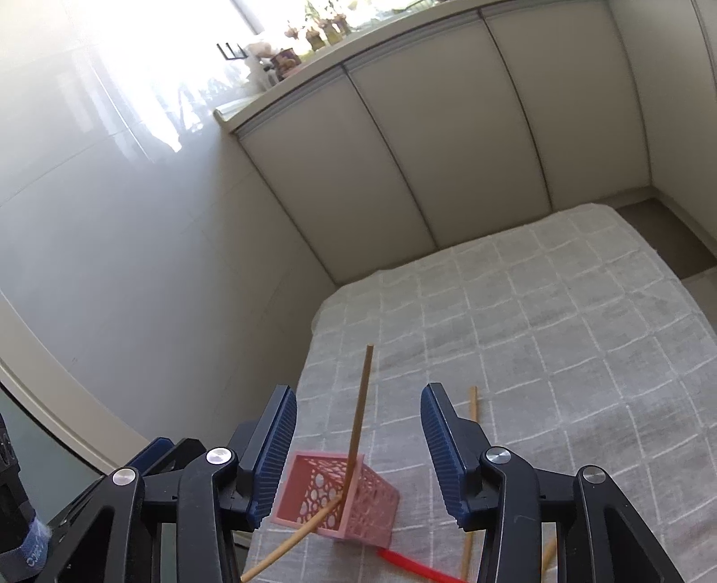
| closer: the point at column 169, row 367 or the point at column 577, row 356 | The point at column 577, row 356 |
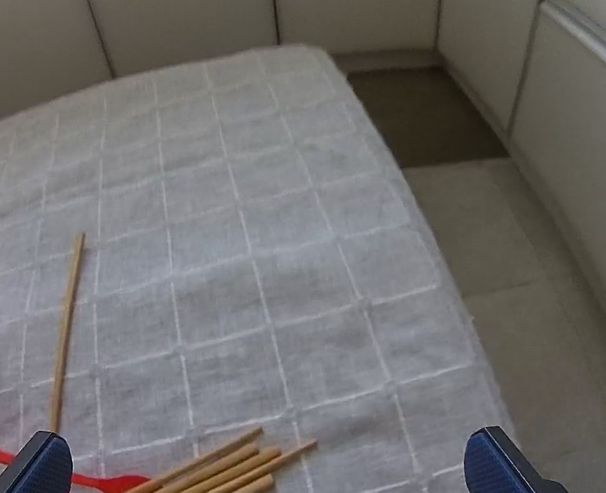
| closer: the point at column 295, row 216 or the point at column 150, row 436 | The point at column 150, row 436 |
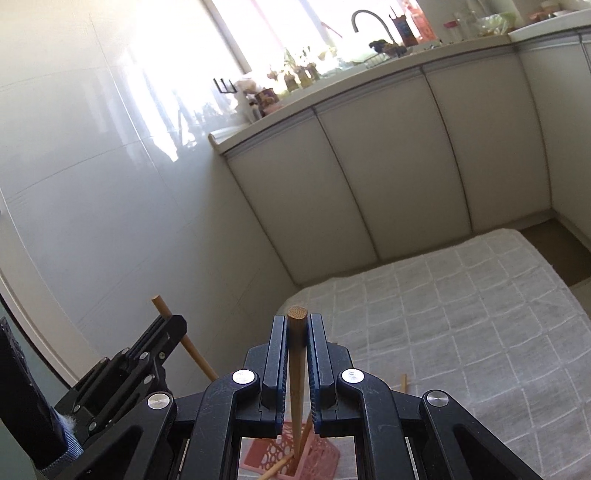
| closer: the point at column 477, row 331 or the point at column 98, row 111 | The point at column 477, row 331 |
